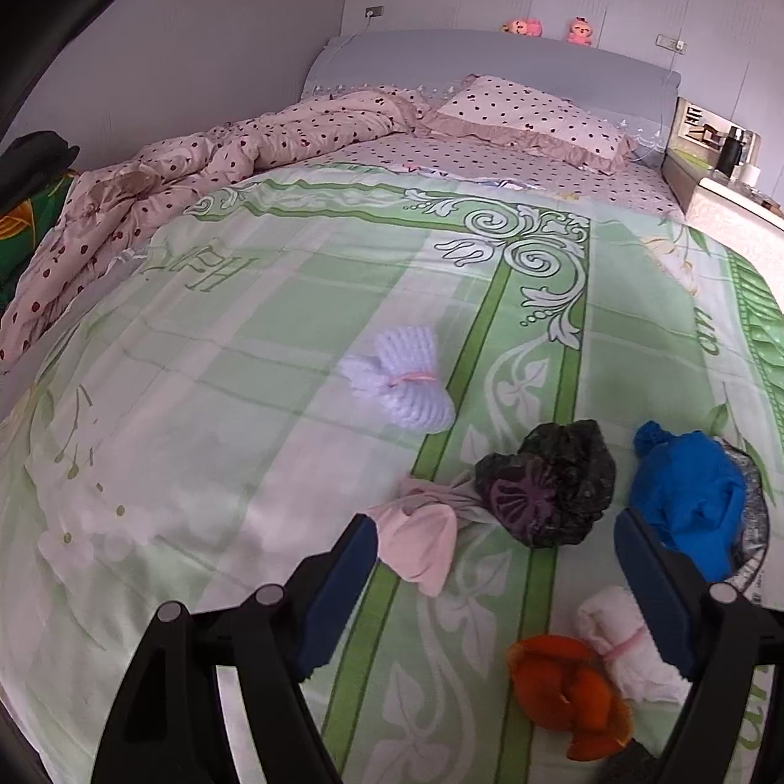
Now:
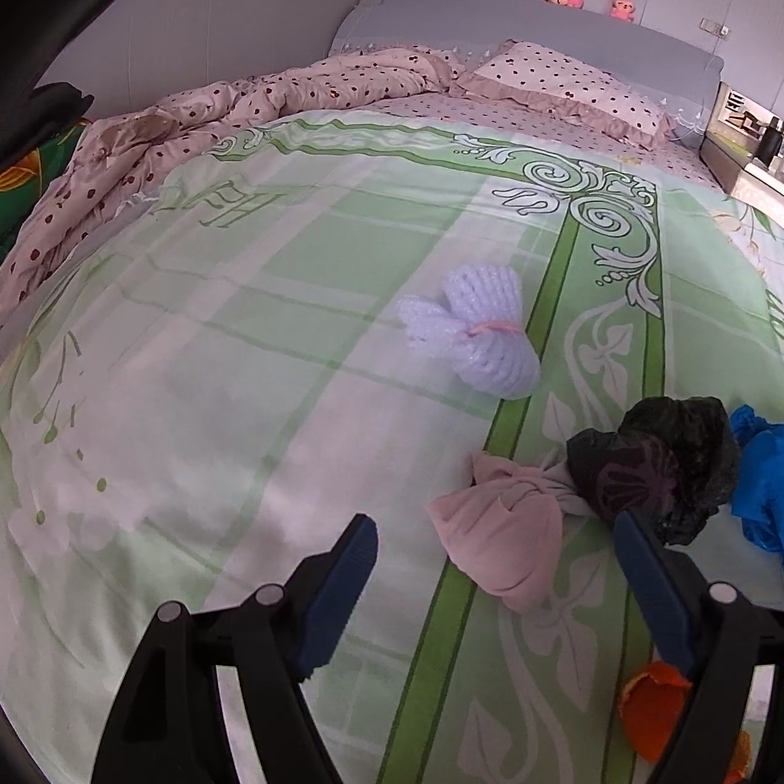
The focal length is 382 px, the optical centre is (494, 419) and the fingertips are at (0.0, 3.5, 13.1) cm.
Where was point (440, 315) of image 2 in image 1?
[371, 370]
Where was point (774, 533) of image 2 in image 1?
[669, 533]
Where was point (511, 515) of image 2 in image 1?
[410, 520]
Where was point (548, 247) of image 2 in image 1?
[480, 295]
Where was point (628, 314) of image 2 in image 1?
[547, 349]
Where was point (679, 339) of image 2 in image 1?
[594, 367]
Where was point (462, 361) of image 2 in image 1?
[384, 407]
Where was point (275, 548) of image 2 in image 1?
[255, 552]
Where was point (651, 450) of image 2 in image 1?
[531, 468]
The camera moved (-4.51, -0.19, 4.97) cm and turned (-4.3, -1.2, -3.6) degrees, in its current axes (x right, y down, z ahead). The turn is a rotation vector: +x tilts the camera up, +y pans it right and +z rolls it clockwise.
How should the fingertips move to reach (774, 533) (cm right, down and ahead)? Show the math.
Match in image 1: (669, 533)
Lens distortion: too large to triangulate
Depth by eye ≈ 16.3 cm
Right of the camera ≈ 15.5 cm
Down from the camera ≈ 6.3 cm
From the fingertips = (right, down, depth) - fingertips = (15.5, 6.3, 16.3) - (0.0, 3.5, 13.1) = (15.5, 2.8, 3.2) cm
Would the fingertips close on that exact spot? no
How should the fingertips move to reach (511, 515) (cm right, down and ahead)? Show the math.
Match in image 1: (410, 520)
Lens distortion: small
Corrected for the turn = (410, 520) rotated by (4.3, 1.2, 3.6) degrees = (414, 484)
Parallax in x = 414 - 511 = -97 px
Pixels from centre = 414 - 494 = -80 px
Depth = (focal length * move right - pixels from centre * move ahead) / parallax = (382 * (-4.51) - (-80) * 4.97) / (-97) = (-1722.82 - (-397.6)) / (-97) = -1325.22 / (-97) = 13.7 cm
Right of the camera = (x - centre x) * depth / focal length = (511 - 494) * 13.7 / 382 = 0.6 cm
Down from the camera = (y - centre y) * depth / focal length = (515 - 419) * 13.7 / 382 = 3.4 cm
From the fingertips = (right, down, depth) - fingertips = (0.6, 3.4, 13.7) - (0.0, 3.5, 13.1) = (0.6, -0.1, 0.6) cm
Would the fingertips close on that exact spot? maybe
